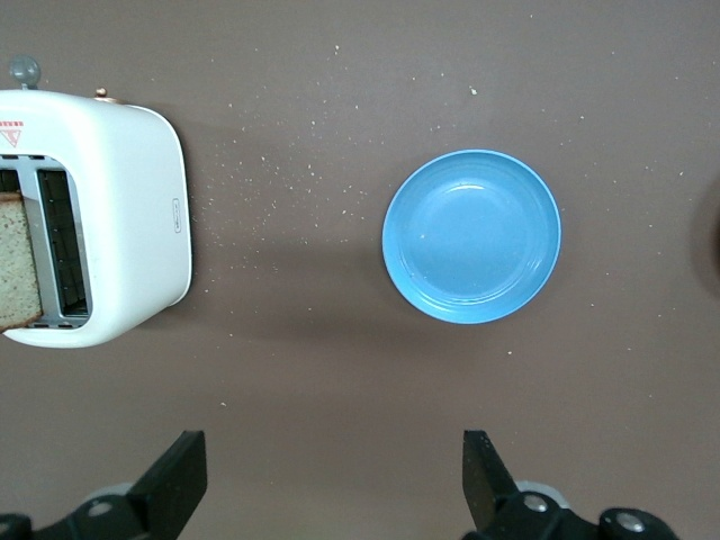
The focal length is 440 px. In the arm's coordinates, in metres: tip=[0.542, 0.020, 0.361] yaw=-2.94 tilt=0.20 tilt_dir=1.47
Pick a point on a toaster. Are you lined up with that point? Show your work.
Toaster: at (124, 203)
Where the gripper would land: (372, 242)
Error right in the image ≈ -0.211 m
Error up in the image ≈ 0.066 m
Image right, in the arm's axes = (cos(yaw), sin(yaw)) = (cos(-2.94), sin(-2.94)) = (-0.980, -0.200)
Image up, in the arm's axes = (-sin(yaw), cos(yaw)) = (0.200, -0.980)
Move = error right × image right + error up × image up = -0.211 × (-0.980, -0.200) + 0.066 × (0.200, -0.980) = (0.220, -0.022) m
Target = tip + move = (0.542, 0.020) + (0.220, -0.022) = (0.762, -0.002) m
Distance to move = √(0.220² + (-0.022)²) = 0.221 m
Lined up (within 0.02 m)? 0.221 ≥ 0.02, so no
